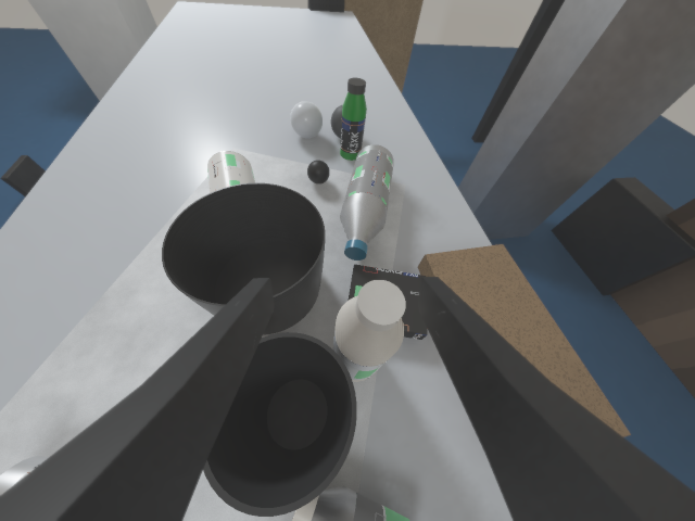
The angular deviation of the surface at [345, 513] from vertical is 56 deg.
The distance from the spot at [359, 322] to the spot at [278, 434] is 163 mm.
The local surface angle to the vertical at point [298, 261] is 90 deg.
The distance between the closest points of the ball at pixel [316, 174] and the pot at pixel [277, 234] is 130 mm.
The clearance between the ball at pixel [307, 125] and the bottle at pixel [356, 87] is 53 mm.
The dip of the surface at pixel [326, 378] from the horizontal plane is 79 deg.
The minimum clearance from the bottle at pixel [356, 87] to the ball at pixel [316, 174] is 68 mm.
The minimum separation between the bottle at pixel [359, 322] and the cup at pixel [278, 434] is 7 mm.
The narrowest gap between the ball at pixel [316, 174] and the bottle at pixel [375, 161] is 41 mm.
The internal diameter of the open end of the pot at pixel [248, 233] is 147 mm.
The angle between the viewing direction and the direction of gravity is 33 deg.
